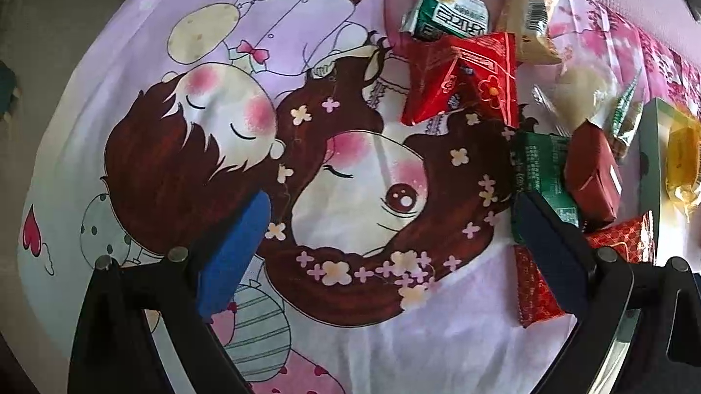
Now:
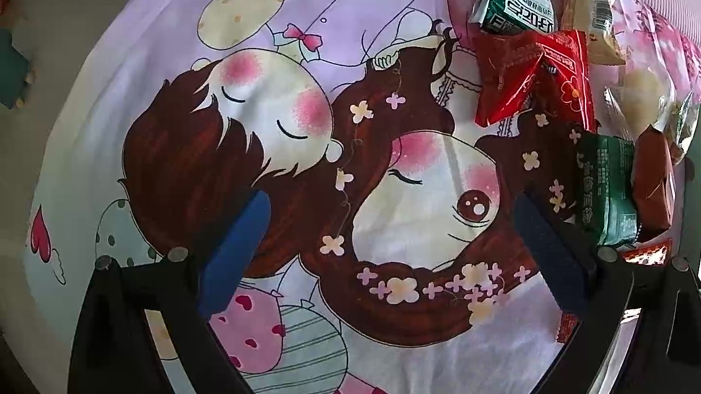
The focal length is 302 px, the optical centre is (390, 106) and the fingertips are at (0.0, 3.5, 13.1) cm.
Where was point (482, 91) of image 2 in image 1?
[409, 94]
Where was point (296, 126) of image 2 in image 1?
[246, 128]
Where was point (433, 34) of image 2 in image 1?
[368, 44]
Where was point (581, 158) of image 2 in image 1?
[513, 155]
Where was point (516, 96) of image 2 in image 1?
[437, 97]
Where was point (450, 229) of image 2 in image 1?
[379, 218]
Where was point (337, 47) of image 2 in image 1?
[281, 59]
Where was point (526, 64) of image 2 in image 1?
[444, 67]
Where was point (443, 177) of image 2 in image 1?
[372, 171]
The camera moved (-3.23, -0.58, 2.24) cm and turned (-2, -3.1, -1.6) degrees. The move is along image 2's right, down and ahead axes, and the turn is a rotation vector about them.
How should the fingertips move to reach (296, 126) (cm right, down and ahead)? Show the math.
Same point in image 1: (246, 128)
Lens distortion: too large to triangulate
Depth by eye ≈ 16.9 cm
Right of the camera ≈ -5.4 cm
Down from the camera ≈ 1.2 cm
From the fingertips = (right, down, depth) - fingertips = (-5.4, 1.2, 16.9) - (0.0, 3.5, 13.1) = (-5.4, -2.3, 3.8) cm
Between the fingers? no
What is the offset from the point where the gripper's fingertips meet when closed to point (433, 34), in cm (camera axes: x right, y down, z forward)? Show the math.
Same point in image 1: (368, 44)
Lens distortion: small
Corrected for the turn = (368, 44) rotated by (2, 3.1, 1.6) degrees = (386, 33)
Parallax in x = 386 - 433 = -47 px
Pixels from centre = 386 - 390 = -4 px
Depth = (focal length × move right - pixels from centre × move ahead) / parallax = (302 × (-3.23) - (-4) × 2.24) / (-47) = (-975.46 - (-8.96)) / (-47) = -966.5 / (-47) = 20.6 cm
Right of the camera ≈ 3.1 cm
Down from the camera ≈ -5.1 cm
From the fingertips = (right, down, depth) - fingertips = (3.1, -5.1, 20.6) - (0.0, 3.5, 13.1) = (3.1, -8.6, 7.5) cm
Between the fingers? no
